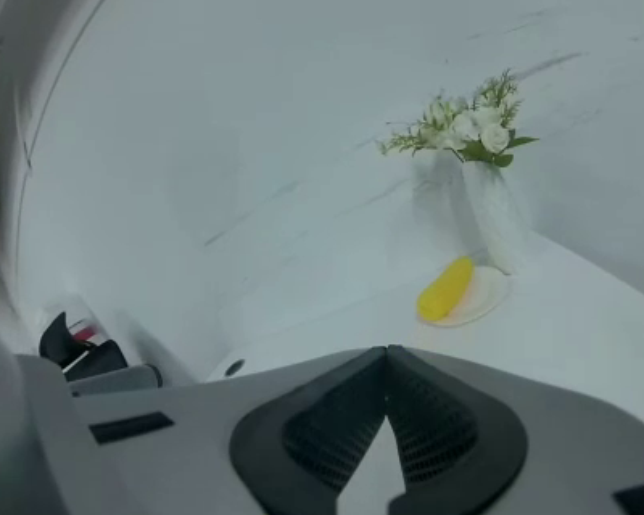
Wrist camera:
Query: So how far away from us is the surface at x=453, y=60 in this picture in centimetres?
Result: 34.0 centimetres
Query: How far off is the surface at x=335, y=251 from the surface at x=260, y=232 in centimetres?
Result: 19.7 centimetres
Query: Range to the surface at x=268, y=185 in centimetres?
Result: 56.5 centimetres
